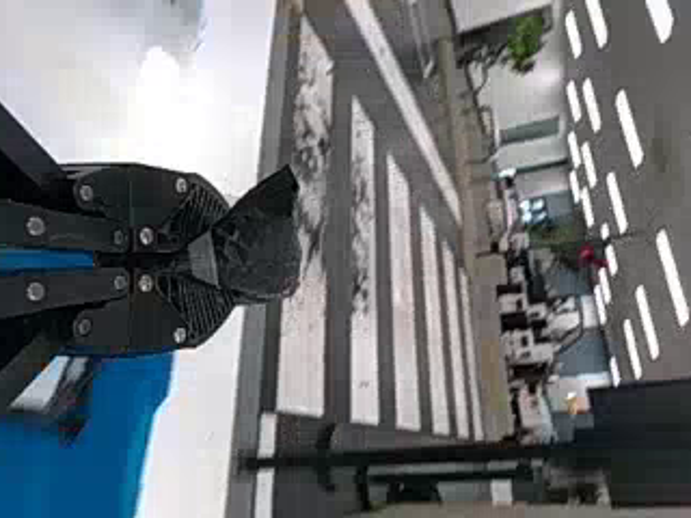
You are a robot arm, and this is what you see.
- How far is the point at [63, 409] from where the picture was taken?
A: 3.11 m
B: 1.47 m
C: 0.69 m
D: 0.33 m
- D
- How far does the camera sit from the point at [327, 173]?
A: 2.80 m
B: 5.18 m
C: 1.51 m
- A
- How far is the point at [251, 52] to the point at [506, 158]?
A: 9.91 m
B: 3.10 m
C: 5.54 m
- A
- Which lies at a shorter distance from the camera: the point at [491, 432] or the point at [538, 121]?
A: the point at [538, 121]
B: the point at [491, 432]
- B
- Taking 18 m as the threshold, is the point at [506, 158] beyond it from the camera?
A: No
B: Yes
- A
